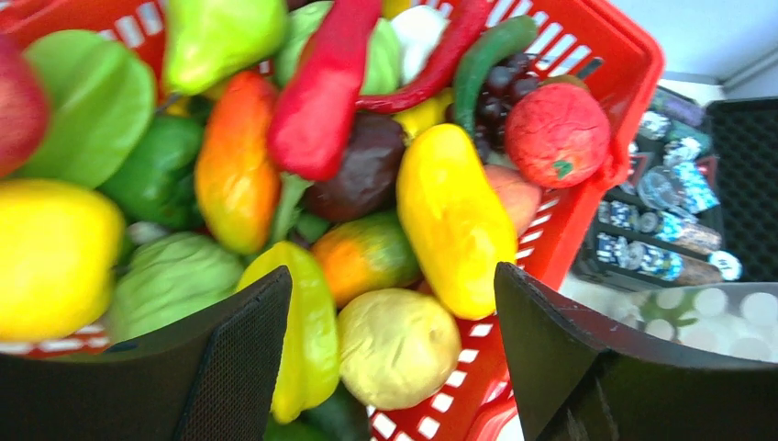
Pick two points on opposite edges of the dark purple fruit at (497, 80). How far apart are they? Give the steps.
Real size ≈ 2.1 cm
Edges: (491, 93), (505, 67)
Size in the image = √((505 - 491)² + (93 - 67)²) = 30 px
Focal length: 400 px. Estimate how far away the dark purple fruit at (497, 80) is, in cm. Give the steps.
Depth = focal length · real size / size in the image = 400 · 2.1 / 30 = 28.0 cm
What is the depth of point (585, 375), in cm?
7.8
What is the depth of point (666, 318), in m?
0.418
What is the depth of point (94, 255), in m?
0.181
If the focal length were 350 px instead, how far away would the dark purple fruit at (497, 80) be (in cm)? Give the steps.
Depth = focal length · real size / size in the image = 350 · 2.1 / 30 = 24.5 cm
